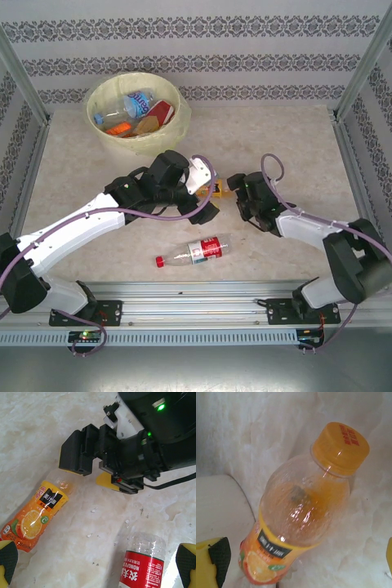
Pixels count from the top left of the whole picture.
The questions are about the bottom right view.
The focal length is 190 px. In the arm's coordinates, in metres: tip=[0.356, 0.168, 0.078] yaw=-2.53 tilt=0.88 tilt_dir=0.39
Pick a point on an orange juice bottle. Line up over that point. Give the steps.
Orange juice bottle: at (302, 512)
Spot straight below the gripper: (378, 507)
Error right in the picture ≈ -0.030 m
Error up in the picture ≈ 0.000 m
Picture right, in the arm's axes = (cos(yaw), sin(yaw)) = (cos(-2.53), sin(-2.53)) = (-0.819, -0.574)
Picture up, in the arm's axes = (-sin(yaw), cos(yaw)) = (0.574, -0.819)
Move = error right · picture right + error up · picture up = -0.030 · (-0.819, -0.574) + 0.000 · (0.574, -0.819) = (0.025, 0.017) m
New position = tip + move = (0.356, 0.168) + (0.025, 0.017) = (0.381, 0.185) m
Length of the move = √(0.025² + 0.017²) = 0.030 m
Lined up before moving (within 0.02 m)? 0.030 ≥ 0.02, so no
